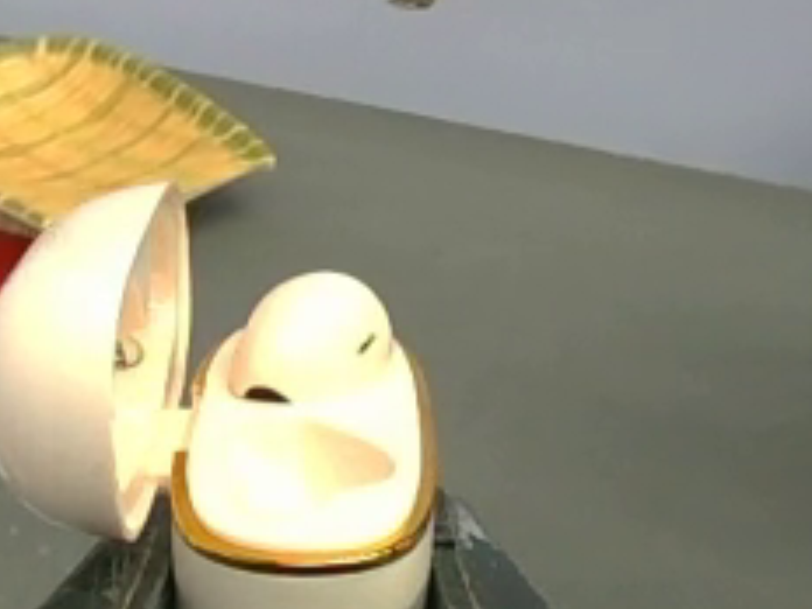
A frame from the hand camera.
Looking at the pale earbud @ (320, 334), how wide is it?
Probably around 0.015 metres.
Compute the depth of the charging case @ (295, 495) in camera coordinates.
Estimated at 0.112 metres.
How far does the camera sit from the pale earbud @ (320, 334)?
Estimated at 0.132 metres.
